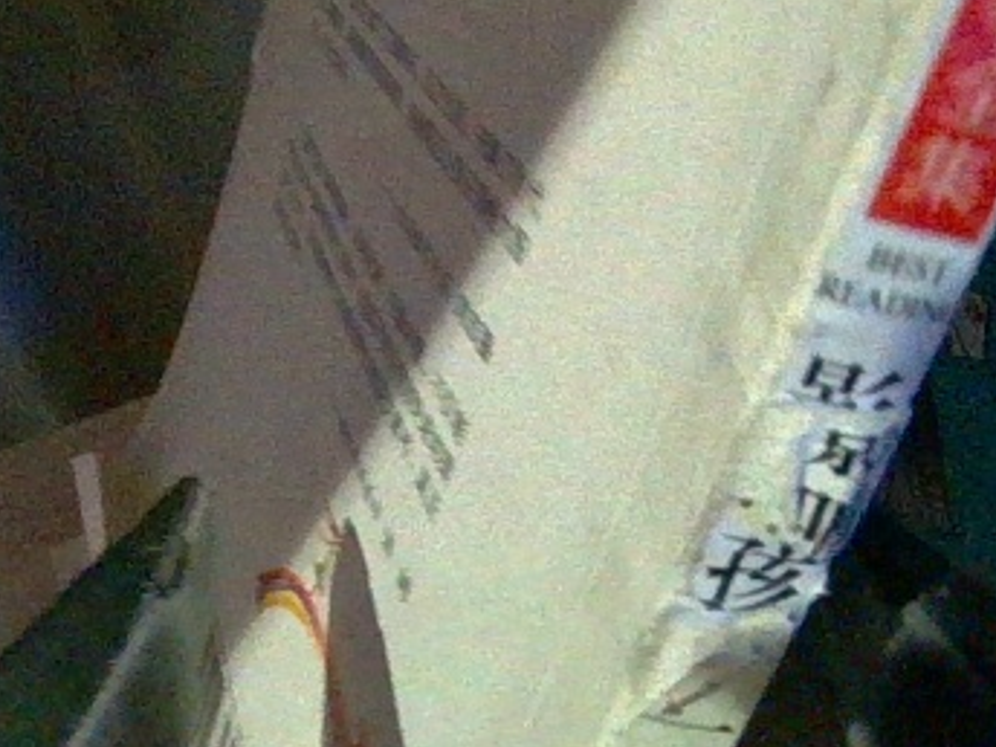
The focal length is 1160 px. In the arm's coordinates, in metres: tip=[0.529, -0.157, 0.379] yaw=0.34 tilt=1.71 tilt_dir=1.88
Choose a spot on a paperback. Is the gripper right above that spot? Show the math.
Paperback: pixel (638, 152)
Where the gripper would land: (505, 526)
Offset right in the image ≈ 0.016 m
Offset up in the image ≈ -0.003 m
Image right, in the arm's axes = (cos(yaw), sin(yaw)) = (cos(0.34), sin(0.34)) = (0.943, 0.333)
Image up, in the arm's axes = (-sin(yaw), cos(yaw)) = (-0.333, 0.943)
Move = offset right × image right + offset up × image up = 0.016 × (0.943, 0.333) + (-0.003) × (-0.333, 0.943) = (0.016, 0.002) m
Target = tip + move = (0.529, -0.157) + (0.016, 0.002) = (0.545, -0.155) m
Length of the move = √(0.016² + 0.002²) = 0.016 m
Lined up (within 0.02 m)? 0.016 < 0.02, so yes
